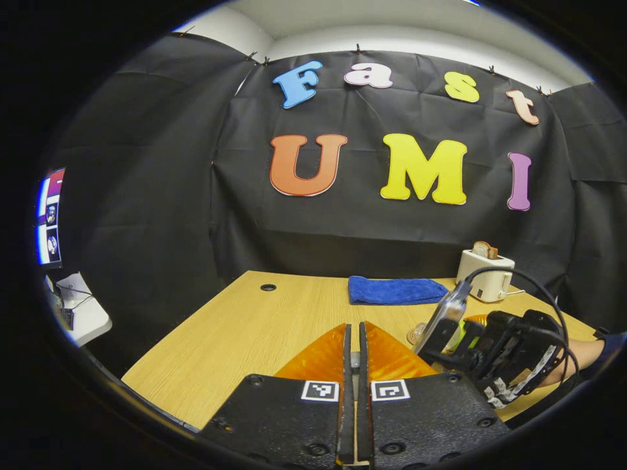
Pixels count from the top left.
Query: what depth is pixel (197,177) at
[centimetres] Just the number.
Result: 76
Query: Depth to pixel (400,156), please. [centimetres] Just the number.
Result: 68
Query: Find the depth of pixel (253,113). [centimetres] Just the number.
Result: 81
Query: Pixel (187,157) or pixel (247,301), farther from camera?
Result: pixel (187,157)
